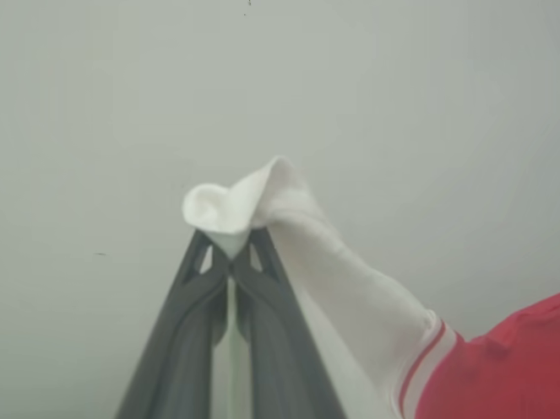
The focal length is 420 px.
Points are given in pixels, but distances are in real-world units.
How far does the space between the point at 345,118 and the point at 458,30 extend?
0.21m

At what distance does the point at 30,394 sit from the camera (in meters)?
0.58

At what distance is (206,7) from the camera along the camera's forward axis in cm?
51.8

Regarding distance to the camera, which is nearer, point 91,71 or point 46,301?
point 91,71

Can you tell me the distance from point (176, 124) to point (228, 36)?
13.6 centimetres

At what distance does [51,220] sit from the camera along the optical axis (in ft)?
1.75

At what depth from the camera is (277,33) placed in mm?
546

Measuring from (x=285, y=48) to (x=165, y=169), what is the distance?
23.4cm

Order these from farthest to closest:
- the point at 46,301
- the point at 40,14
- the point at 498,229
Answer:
the point at 498,229 → the point at 46,301 → the point at 40,14

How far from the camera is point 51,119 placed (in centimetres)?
50.5

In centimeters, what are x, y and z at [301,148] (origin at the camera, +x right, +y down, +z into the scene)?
(3.0, -8.8, 58.9)

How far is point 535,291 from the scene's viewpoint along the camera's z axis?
29.13 inches

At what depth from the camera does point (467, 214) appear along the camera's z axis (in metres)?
0.68

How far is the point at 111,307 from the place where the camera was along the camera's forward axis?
578mm

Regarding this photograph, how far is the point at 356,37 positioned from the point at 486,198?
1.082ft

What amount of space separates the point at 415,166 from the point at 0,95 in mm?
585

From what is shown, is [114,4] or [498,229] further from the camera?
[498,229]

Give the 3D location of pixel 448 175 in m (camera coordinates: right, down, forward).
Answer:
(0.259, -0.054, 0.652)

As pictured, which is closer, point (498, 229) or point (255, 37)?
point (255, 37)

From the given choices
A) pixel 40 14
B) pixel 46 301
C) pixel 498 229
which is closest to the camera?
pixel 40 14

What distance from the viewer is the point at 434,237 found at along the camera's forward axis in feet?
2.20

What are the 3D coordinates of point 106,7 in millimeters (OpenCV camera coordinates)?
(-220, -258, 490)

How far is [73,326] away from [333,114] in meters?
0.48
